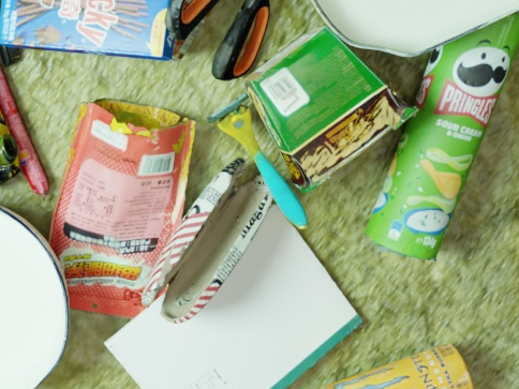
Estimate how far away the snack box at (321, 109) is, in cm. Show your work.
Edges: (293, 185), (405, 103)
Actual size across the line of sight ≈ 12.0 cm
Size in the image = sqrt((405 - 293)^2 + (185 - 103)^2) = 139 px
Focal length ≈ 980 px
Depth = focal length * actual size / size in the image = 980 * 12.0 / 139 = 84.6 cm
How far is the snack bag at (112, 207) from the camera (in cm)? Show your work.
Edges: (147, 105), (97, 313)
Actual size across the line of sight ≈ 19.8 cm
Size in the image = sqrt((147 - 97)^2 + (313 - 105)^2) = 214 px
Depth = focal length * actual size / size in the image = 980 * 19.8 / 214 = 90.7 cm
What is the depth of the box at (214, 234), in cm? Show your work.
Edges: (260, 176), (168, 322)
Actual size across the line of sight ≈ 15.6 cm
Size in the image = sqrt((260 - 168)^2 + (322 - 176)^2) = 173 px
Depth = focal length * actual size / size in the image = 980 * 15.6 / 173 = 88.4 cm
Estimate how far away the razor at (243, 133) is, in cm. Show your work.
Edges: (216, 112), (306, 225)
Actual size across the line of sight ≈ 12.7 cm
Size in the image = sqrt((306 - 216)^2 + (225 - 112)^2) = 144 px
Depth = focal length * actual size / size in the image = 980 * 12.7 / 144 = 86.4 cm
